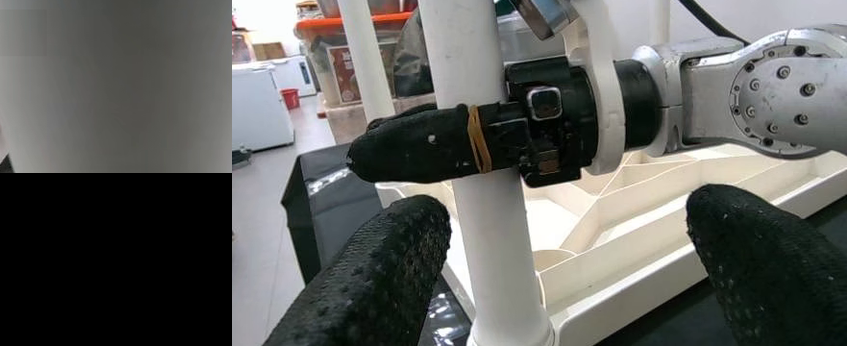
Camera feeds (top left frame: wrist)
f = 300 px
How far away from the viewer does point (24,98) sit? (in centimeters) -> 7.6 cm
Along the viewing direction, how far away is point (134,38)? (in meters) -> 0.064 m
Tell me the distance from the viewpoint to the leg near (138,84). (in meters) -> 0.067 m
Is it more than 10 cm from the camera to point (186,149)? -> no
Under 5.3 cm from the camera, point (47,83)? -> no
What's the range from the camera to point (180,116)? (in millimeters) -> 72 mm
